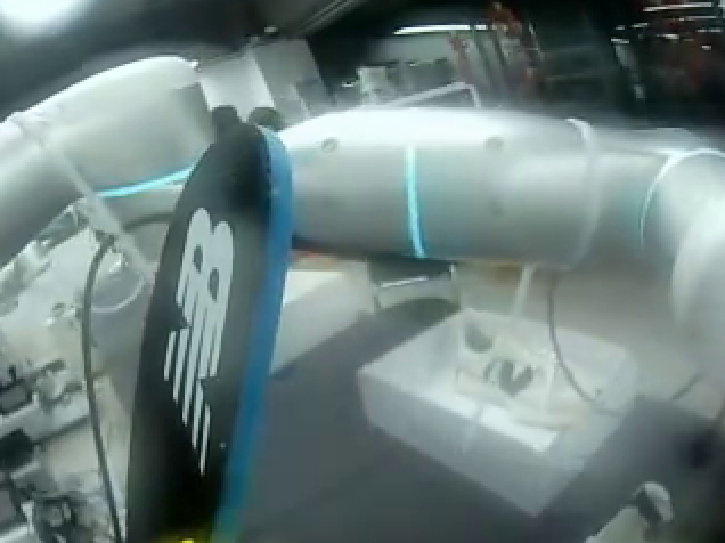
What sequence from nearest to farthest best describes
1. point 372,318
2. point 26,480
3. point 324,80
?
point 372,318, point 26,480, point 324,80

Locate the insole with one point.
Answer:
(210, 320)

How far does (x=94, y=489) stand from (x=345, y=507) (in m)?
2.003

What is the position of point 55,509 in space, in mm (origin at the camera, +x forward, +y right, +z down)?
(1672, -1367, 1078)

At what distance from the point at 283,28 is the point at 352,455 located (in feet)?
17.810

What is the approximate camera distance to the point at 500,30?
3.128m

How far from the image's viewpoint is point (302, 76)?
5.275 metres

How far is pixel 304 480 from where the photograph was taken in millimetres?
696

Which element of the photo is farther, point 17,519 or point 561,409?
point 17,519

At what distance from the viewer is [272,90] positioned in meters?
5.052

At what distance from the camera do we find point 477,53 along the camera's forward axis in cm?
319.7

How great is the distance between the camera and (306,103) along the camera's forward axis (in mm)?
5294

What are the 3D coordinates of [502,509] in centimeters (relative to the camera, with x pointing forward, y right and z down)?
(54.9, 19.8, 28.5)

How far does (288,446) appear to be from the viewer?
797mm

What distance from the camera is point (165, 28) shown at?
174.40 inches

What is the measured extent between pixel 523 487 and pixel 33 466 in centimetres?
228.6

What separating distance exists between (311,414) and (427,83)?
4287 mm

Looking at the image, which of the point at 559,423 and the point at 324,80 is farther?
the point at 324,80
